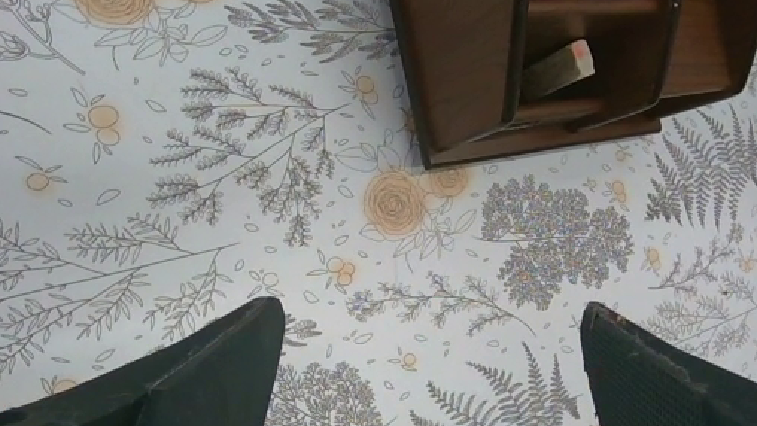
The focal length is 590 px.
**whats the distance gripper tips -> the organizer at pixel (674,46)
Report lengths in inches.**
The separation between the fingertips and the organizer measures 9.6 inches.

